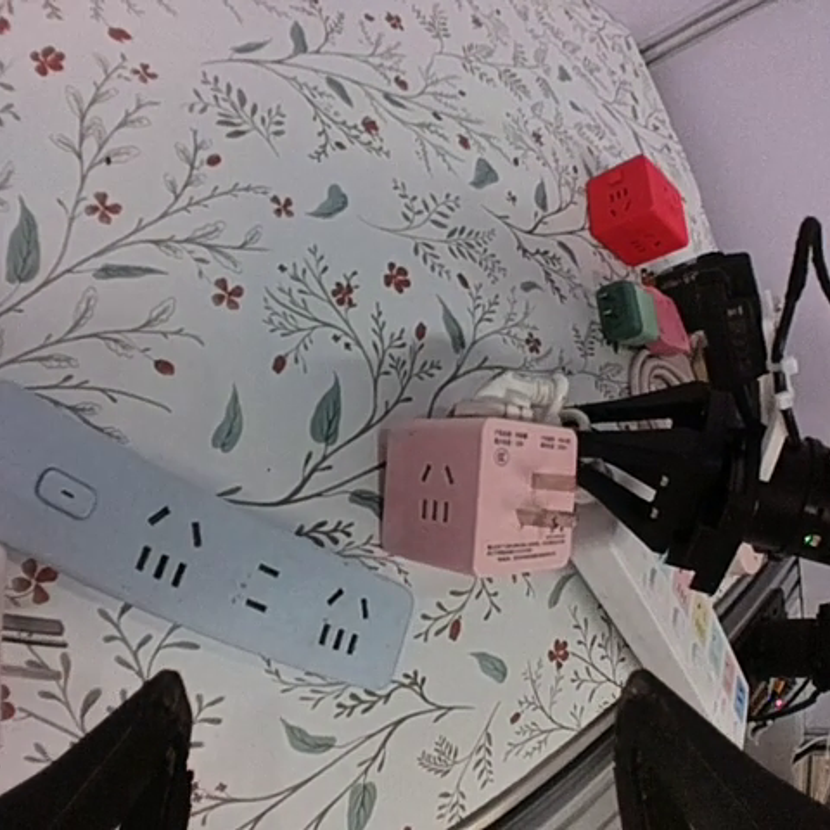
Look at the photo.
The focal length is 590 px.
Trimming the picture from its left side, which would disappear sooner: the red cube at pixel (637,208) or the pink socket cube at pixel (479,488)? -> The pink socket cube.
In a horizontally flipped copy of this photo, which side would the pink socket cube at pixel (479,488) be on compared with the red cube at pixel (637,208), left or right? -> Right.
Reading the picture as a north-up map, is the red cube at pixel (637,208) further north than the pink socket cube at pixel (479,488)? -> Yes.
If a photographer sorted just the pink socket cube at pixel (479,488) and the red cube at pixel (637,208) into near and far layers, would the red cube at pixel (637,208) go in the background or the foreground? -> The background.
